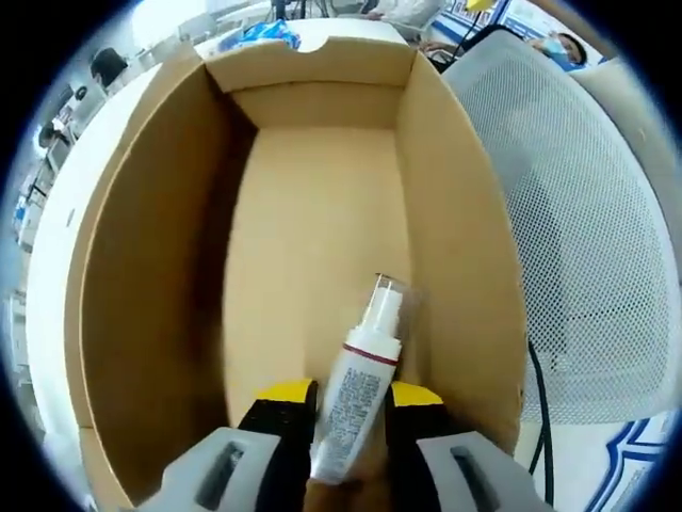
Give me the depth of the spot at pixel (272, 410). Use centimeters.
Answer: 7.2 centimeters
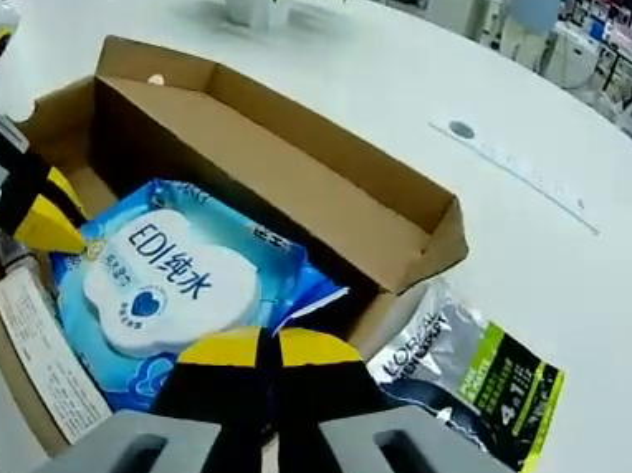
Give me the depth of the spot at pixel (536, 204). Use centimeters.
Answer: 36.9 centimeters
